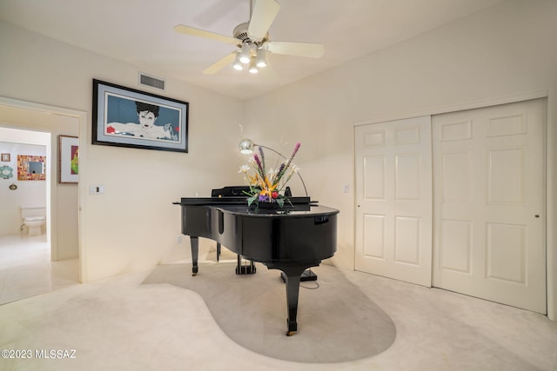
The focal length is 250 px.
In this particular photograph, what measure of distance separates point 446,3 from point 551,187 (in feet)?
6.06

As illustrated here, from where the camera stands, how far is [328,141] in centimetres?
356

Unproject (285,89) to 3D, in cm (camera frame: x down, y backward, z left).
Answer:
(-158, -405, -12)

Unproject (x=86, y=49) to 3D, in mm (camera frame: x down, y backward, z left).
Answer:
(-1600, -2906, 2247)

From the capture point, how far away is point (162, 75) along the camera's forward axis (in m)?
3.59

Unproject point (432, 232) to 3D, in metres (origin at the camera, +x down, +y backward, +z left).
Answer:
(0.52, -2.75, -1.71)

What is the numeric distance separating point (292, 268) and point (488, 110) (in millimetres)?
2436

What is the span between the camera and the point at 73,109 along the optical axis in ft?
9.30

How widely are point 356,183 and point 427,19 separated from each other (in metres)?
1.89

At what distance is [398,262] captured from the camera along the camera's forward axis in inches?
117

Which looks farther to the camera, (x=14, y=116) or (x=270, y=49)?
(x=14, y=116)

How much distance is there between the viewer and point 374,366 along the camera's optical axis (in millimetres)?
1554

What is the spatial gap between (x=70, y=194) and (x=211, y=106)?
2.68 metres

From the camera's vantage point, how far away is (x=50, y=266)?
11.5 feet

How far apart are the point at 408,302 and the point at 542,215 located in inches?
54.7

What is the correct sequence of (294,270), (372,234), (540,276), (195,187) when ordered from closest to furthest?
1. (294,270)
2. (540,276)
3. (372,234)
4. (195,187)

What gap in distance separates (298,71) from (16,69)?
3.15 metres

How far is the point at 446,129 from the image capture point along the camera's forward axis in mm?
2670

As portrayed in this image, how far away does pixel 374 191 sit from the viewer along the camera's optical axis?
316 centimetres

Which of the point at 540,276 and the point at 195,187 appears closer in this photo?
the point at 540,276

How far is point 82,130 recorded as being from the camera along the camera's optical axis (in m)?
2.91

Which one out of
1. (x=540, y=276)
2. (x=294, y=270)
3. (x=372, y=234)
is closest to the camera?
(x=294, y=270)
